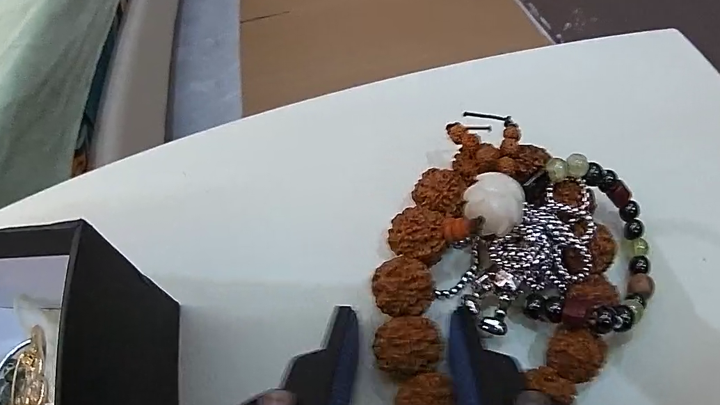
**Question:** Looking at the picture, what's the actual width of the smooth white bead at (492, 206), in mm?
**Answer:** 18 millimetres

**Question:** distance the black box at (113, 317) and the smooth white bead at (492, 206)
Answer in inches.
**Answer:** 4.2 inches

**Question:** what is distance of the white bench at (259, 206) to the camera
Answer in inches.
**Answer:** 5.8 inches

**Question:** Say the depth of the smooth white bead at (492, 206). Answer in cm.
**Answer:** 12.1 centimetres

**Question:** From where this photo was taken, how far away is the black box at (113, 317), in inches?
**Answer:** 3.3 inches

